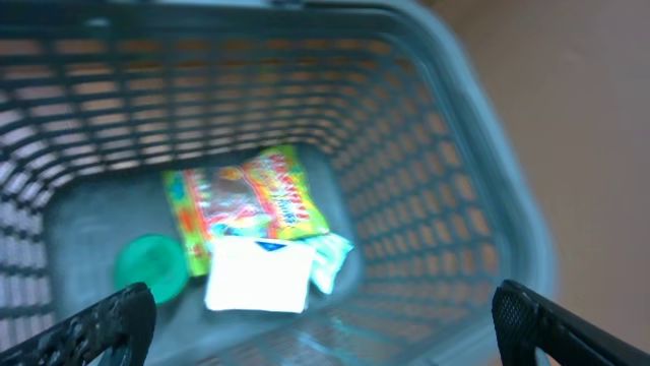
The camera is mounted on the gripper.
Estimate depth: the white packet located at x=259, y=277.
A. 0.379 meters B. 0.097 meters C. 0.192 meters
A
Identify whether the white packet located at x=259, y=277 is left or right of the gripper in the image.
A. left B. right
A
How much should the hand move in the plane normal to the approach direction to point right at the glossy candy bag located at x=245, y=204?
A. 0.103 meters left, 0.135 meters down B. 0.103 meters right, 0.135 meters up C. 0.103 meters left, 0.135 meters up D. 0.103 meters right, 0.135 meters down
A
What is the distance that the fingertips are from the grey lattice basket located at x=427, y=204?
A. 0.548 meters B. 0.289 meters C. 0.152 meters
B
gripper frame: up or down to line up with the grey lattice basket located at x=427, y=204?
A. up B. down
B
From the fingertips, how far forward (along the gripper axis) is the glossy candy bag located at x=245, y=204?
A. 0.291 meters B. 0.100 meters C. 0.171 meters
A
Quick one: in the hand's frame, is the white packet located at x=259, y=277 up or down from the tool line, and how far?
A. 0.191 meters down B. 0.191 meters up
A
